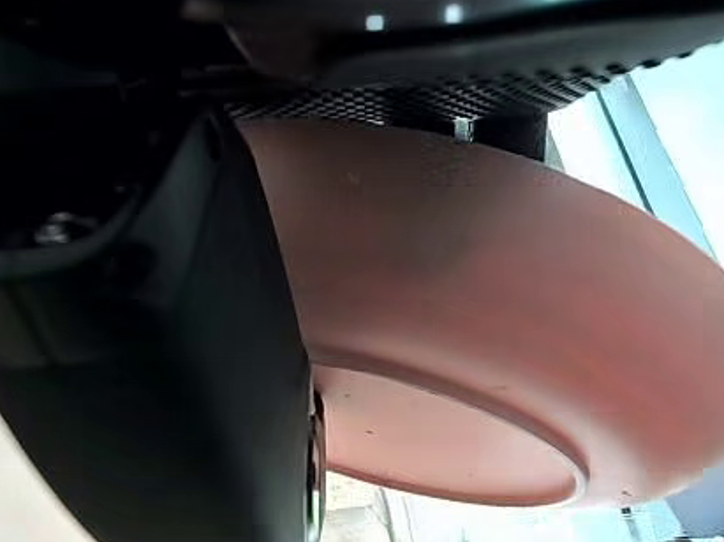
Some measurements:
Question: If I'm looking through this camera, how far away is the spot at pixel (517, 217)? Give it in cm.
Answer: 9.4 cm

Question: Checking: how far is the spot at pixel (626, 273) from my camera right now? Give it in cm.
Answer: 9.9 cm

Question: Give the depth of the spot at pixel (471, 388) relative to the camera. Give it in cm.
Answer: 10.0 cm

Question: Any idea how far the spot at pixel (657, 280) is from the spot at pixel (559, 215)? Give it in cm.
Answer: 2.5 cm

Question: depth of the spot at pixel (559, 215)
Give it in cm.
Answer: 9.5 cm

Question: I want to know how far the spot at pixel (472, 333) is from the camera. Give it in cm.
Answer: 9.6 cm

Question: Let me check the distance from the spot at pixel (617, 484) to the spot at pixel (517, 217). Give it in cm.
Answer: 8.1 cm

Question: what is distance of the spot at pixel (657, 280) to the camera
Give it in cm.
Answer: 10.1 cm

